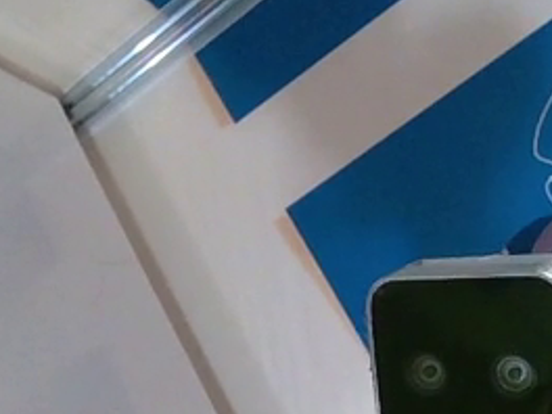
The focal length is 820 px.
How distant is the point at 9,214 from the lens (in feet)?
2.112

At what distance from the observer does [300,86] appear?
2.811 ft

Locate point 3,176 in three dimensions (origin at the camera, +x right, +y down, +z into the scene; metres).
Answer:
(-0.212, -0.022, 0.671)

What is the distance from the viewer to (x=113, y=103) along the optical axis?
0.939 meters

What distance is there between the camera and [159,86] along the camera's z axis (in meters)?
0.925

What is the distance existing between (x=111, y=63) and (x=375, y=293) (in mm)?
802

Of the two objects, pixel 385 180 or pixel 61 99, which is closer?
pixel 385 180

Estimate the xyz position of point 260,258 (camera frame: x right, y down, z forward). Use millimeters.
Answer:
(-14, 52, 824)

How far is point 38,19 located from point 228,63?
0.625 ft

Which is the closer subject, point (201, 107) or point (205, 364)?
point (205, 364)

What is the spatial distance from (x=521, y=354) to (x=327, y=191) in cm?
66.2

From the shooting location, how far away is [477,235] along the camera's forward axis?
0.743 m

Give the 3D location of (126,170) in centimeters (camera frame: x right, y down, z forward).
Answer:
(-15.9, -3.7, 91.3)

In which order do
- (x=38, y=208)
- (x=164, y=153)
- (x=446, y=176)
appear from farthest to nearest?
(x=164, y=153), (x=446, y=176), (x=38, y=208)

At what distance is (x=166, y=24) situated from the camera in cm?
91.2

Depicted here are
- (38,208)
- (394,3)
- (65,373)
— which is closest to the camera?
(65,373)

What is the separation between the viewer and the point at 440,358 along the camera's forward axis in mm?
162

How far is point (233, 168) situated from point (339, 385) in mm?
253

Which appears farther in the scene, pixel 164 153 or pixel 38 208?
pixel 164 153

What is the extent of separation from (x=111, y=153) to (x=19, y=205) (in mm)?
270

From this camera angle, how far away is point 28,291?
1.948 feet

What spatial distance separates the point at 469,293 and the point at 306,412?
632 millimetres

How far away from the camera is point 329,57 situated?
2.794 feet
